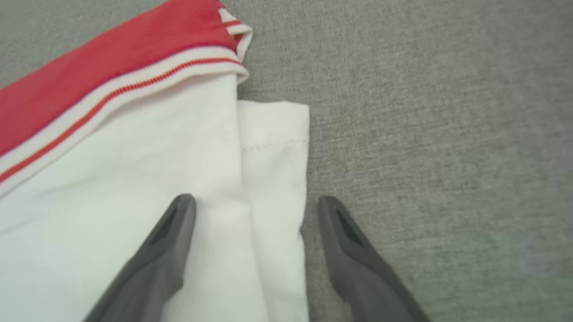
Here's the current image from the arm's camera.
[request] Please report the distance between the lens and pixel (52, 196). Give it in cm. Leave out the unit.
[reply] 10.8
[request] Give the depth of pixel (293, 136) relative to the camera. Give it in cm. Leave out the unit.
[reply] 10.8
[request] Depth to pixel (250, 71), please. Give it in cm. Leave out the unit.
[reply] 13.0
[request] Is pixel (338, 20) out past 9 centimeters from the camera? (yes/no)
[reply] Yes
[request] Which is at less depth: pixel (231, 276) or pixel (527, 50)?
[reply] pixel (231, 276)
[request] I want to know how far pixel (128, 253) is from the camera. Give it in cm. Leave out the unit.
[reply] 9.3
